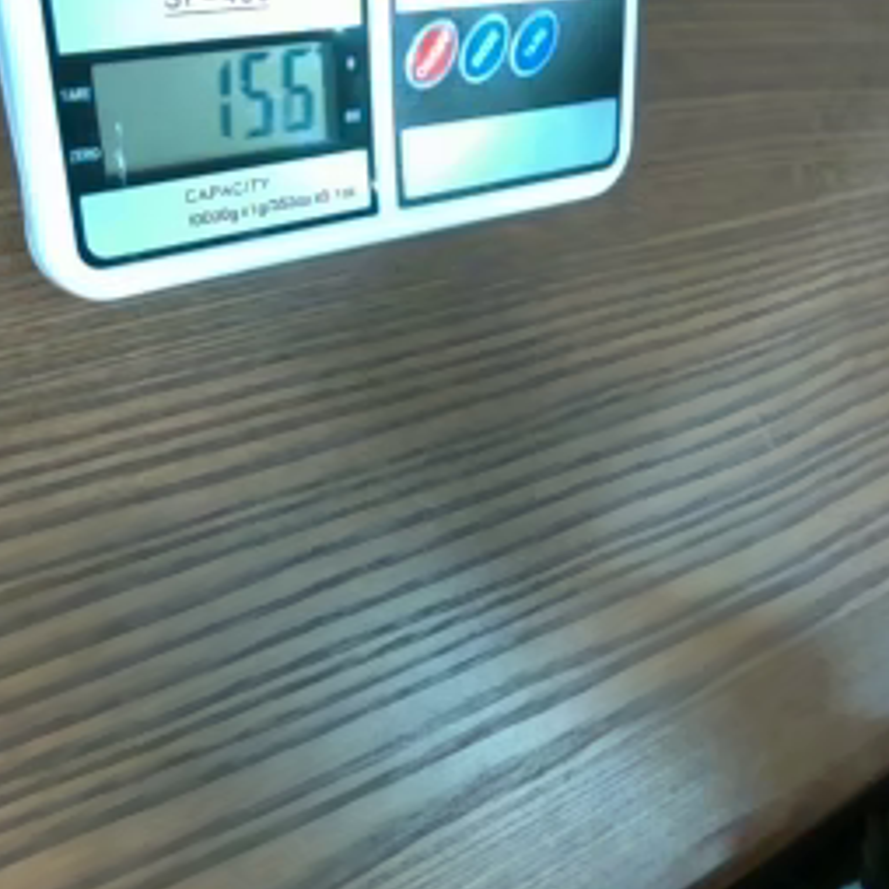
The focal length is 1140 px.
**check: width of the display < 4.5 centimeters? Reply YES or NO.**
YES

